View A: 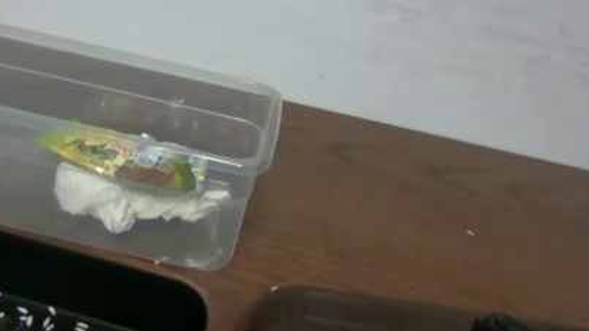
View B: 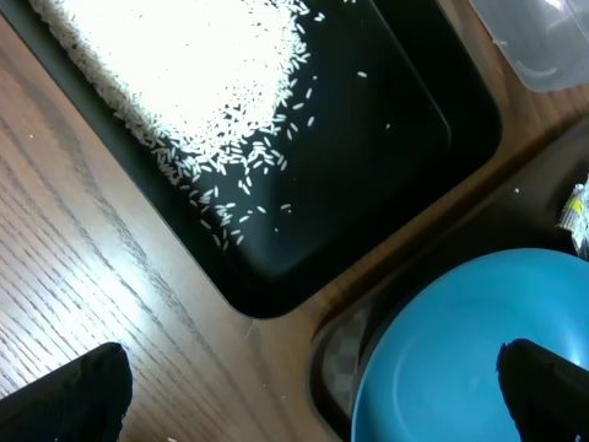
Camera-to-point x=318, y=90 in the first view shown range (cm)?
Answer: Approx. 60.6 cm.
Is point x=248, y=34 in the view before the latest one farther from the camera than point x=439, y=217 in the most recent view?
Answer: Yes.
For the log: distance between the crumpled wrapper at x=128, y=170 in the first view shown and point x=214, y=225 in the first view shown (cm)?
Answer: Approx. 6.5 cm.
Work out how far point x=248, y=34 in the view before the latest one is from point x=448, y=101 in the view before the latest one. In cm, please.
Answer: Approx. 25.9 cm.
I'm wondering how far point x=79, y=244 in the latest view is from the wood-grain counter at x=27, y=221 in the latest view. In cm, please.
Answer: Approx. 3.0 cm.
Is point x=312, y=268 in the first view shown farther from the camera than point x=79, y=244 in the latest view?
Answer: Yes.
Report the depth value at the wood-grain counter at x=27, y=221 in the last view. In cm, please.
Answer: Approx. 23.1 cm.
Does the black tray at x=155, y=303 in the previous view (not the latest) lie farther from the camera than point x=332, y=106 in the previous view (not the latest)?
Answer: No.
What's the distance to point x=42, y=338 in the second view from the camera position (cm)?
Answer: Approx. 23.8 cm.
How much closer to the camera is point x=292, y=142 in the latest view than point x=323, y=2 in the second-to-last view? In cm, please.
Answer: 30.7 cm.
